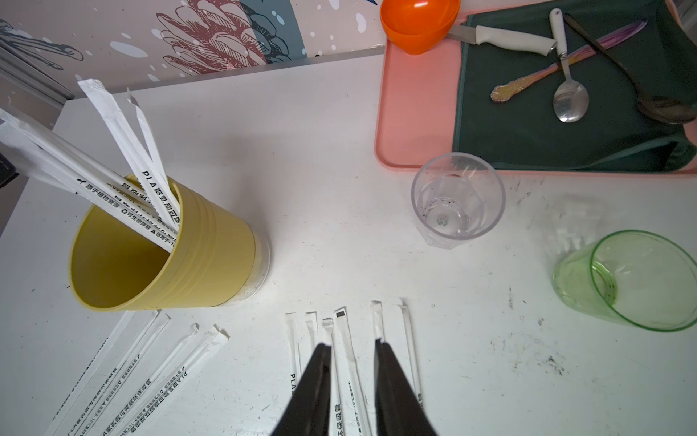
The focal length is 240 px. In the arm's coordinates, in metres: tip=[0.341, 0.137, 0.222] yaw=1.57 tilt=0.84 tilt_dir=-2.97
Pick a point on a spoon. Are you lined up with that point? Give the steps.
Spoon: pixel (570, 102)
Spot straight below the gripper: (383, 327)
Gap right in the picture ≈ 0.252 m
Gap up in the picture ≈ 0.256 m
Picture right, in the arm's axes = (cos(yaw), sin(yaw)) = (cos(1.57), sin(1.57)) = (0.001, 1.000)
Picture up, in the arm's axes = (-sin(yaw), cos(yaw)) = (-1.000, 0.001)
Move = gap right × picture right + gap up × picture up = 0.252 × (0.001, 1.000) + 0.256 × (-1.000, 0.001) = (-0.256, 0.252) m
Goal = tip + move = (0.341, 0.137) + (-0.256, 0.252) = (0.085, 0.389) m
Length of the move = √((-0.256)² + 0.252²) = 0.359 m
Lined up (within 0.02 m)? 0.359 ≥ 0.02, so no
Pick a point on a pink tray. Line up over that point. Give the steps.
Pink tray: pixel (415, 129)
Spot straight below the gripper: (383, 327)
Gap right in the picture ≈ 0.056 m
Gap up in the picture ≈ 0.253 m
Picture right, in the arm's axes = (cos(yaw), sin(yaw)) = (cos(1.57), sin(1.57)) = (0.001, 1.000)
Picture up, in the arm's axes = (-sin(yaw), cos(yaw)) = (-1.000, 0.001)
Move = gap right × picture right + gap up × picture up = 0.056 × (0.001, 1.000) + 0.253 × (-1.000, 0.001) = (-0.253, 0.056) m
Goal = tip + move = (0.341, 0.137) + (-0.253, 0.056) = (0.088, 0.193) m
Length of the move = √((-0.253)² + 0.056²) = 0.259 m
Lined up before the move (within 0.02 m)? 0.259 ≥ 0.02, so no
